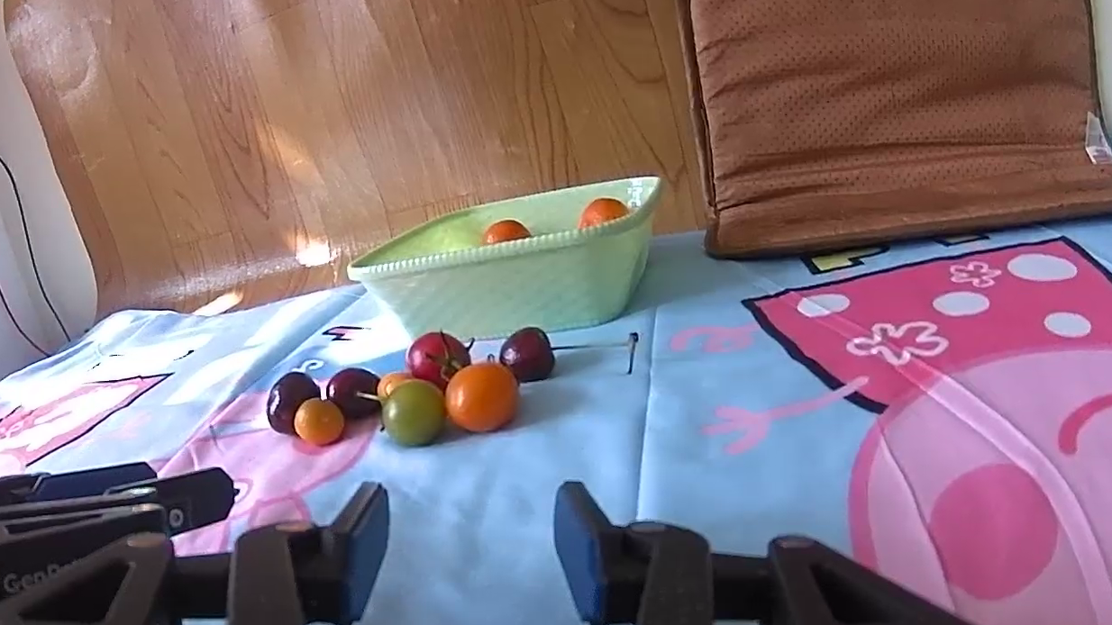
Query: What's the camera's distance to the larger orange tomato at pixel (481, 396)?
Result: About 26.4 centimeters
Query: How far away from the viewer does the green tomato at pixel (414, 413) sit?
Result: About 27.0 centimeters
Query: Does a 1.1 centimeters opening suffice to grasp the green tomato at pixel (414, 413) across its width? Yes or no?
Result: No
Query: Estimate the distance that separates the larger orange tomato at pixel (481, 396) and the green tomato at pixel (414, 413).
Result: About 2.9 centimeters
